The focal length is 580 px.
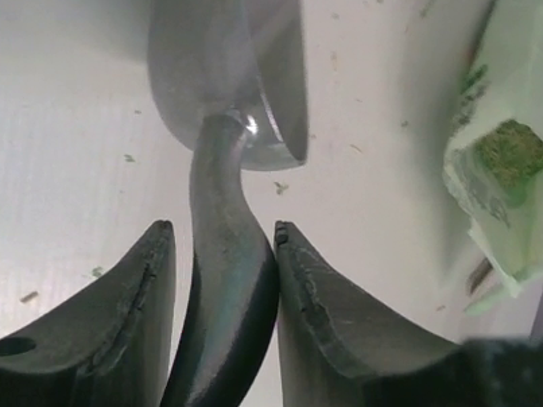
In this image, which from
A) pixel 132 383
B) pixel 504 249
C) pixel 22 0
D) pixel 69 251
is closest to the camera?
pixel 132 383

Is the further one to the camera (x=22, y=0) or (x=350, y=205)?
(x=350, y=205)

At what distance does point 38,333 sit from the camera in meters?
0.078

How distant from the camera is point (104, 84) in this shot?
21.5cm

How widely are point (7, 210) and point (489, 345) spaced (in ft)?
0.644

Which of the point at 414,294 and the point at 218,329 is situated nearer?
the point at 218,329

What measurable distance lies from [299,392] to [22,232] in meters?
0.146

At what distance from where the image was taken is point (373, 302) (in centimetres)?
9.5

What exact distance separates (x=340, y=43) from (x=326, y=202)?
9.5 centimetres

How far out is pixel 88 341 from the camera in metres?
0.074

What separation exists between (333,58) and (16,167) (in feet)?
0.608

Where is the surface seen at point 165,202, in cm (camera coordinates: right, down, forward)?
(-4.8, 0.0, 25.6)

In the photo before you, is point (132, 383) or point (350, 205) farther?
point (350, 205)

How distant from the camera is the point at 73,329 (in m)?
0.079

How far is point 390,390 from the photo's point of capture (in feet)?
0.153

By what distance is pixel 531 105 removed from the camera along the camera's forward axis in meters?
0.336

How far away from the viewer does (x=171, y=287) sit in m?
0.138

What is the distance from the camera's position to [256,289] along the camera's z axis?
11.7 centimetres

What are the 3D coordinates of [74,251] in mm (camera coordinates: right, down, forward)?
(-79, 19, 227)

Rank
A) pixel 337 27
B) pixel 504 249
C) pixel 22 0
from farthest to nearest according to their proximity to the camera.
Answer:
pixel 504 249, pixel 337 27, pixel 22 0

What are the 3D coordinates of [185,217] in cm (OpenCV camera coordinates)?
(-4.1, 0.6, 26.8)

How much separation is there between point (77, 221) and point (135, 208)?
1.08 inches

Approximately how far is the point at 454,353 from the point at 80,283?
0.704 ft
